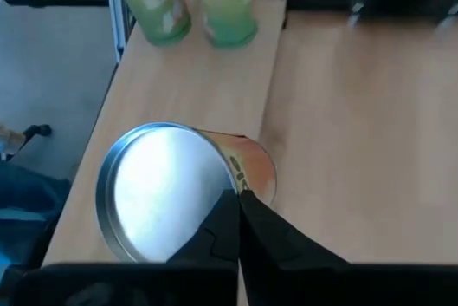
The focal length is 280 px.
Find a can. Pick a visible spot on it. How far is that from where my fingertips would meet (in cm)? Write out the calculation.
Where the fingertips would meet: pixel (234, 202), depth ~ 10.9 cm
Can: pixel (162, 16), depth ~ 31.8 cm
Ahead = object depth - fingertip depth = 31.8 - 10.9 = 20.9 cm
Right of the fingertips ~ -6.2 cm
Down from the fingertips ~ -17.6 cm
Total distance = sqrt(ahead**2 + right**2 + down**2) = sqrt(20.9**2 + (-6.2)**2 + (-17.6)**2) = 28.0 cm
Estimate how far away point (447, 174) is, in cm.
28.6
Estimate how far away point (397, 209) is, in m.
0.285
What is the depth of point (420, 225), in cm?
27.7
